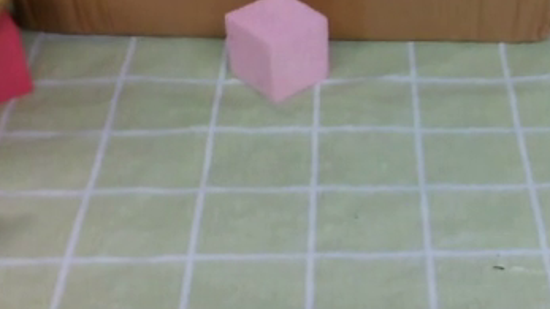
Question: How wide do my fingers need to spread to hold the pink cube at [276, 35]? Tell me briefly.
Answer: Looks like 5.4 centimeters.

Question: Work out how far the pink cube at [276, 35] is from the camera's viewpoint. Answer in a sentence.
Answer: The pink cube at [276, 35] sits about 46.0 centimeters away.

